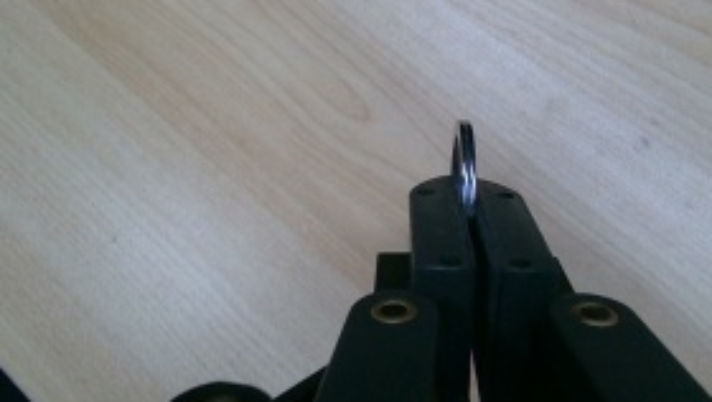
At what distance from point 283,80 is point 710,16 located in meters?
0.141

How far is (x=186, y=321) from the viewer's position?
0.576 feet

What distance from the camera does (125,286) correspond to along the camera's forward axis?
18.2cm

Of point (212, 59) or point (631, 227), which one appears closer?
point (631, 227)

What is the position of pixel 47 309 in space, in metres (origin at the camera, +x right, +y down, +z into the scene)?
(-0.097, 0.034, 0.186)

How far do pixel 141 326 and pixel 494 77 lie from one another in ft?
0.446

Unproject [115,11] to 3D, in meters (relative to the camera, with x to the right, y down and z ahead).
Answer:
(-0.085, -0.068, 0.208)

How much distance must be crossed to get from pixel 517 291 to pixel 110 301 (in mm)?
147

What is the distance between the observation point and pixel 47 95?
0.206 meters

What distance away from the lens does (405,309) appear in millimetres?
74

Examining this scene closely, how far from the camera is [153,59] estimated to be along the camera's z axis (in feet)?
0.658

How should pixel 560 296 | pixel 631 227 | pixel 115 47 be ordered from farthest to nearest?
pixel 115 47 → pixel 631 227 → pixel 560 296

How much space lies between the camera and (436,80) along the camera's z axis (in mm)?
178

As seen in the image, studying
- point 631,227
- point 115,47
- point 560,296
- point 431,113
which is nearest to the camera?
point 560,296

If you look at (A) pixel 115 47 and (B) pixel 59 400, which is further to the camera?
(A) pixel 115 47

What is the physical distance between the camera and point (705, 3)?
167 mm

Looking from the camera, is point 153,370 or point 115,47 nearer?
point 153,370

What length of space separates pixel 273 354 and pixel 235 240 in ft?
0.123

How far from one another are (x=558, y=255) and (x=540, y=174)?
0.025 meters

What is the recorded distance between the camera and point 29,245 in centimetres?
19.3

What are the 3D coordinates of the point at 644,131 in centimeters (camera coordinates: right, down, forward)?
(8.9, -2.2, 16.1)

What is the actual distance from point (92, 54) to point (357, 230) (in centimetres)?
11.6

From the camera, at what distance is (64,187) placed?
0.195 metres
